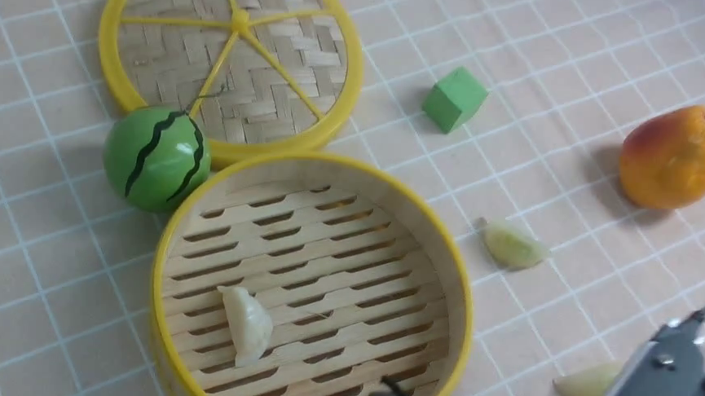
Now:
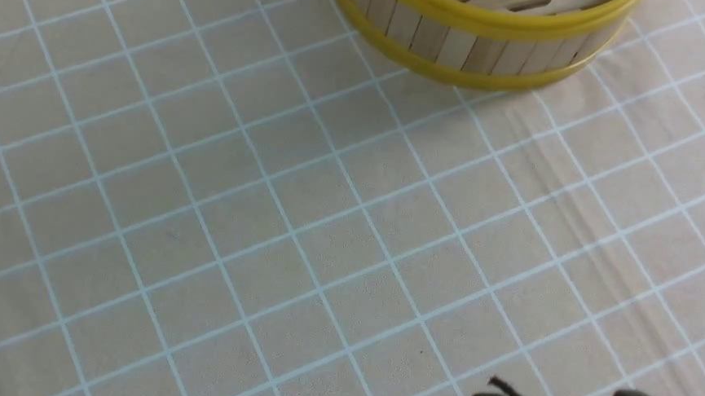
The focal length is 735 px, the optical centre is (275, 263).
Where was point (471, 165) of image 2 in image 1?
out of view
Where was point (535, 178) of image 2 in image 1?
out of view
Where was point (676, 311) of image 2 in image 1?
out of view
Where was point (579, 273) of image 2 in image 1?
out of view
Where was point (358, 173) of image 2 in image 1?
out of view
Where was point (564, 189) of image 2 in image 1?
out of view
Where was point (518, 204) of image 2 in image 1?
out of view
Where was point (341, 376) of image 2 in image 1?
out of view
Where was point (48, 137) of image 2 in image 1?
out of view
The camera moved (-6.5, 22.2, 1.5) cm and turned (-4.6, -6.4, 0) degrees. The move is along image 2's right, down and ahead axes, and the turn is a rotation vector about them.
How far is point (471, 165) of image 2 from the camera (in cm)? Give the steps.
Match in image 1: out of view, so can't triangulate
Depth ≈ 47.7 cm
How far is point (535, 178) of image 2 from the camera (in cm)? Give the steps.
Match in image 1: out of view, so can't triangulate
Depth ≈ 47.9 cm
